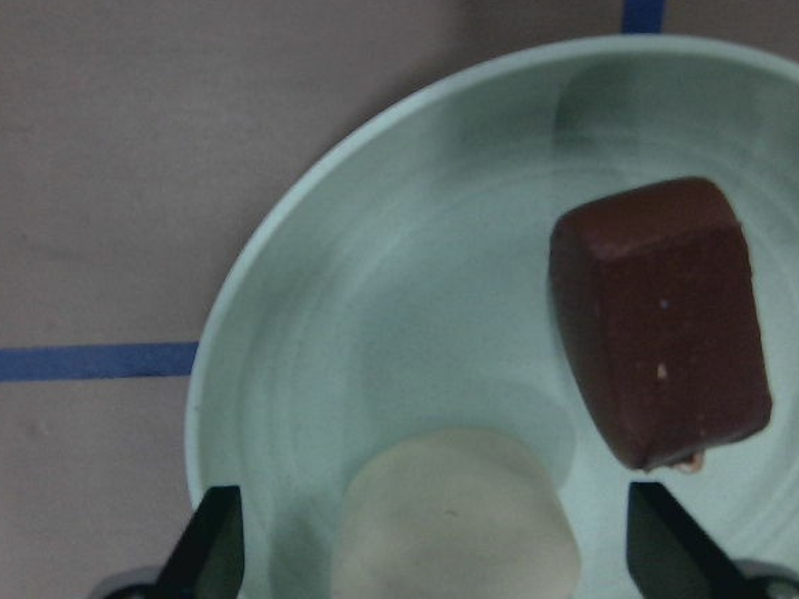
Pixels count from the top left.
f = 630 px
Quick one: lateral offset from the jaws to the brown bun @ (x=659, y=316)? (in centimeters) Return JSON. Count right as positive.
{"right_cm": 4.2}
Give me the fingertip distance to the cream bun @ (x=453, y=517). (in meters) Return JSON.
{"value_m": 0.016}
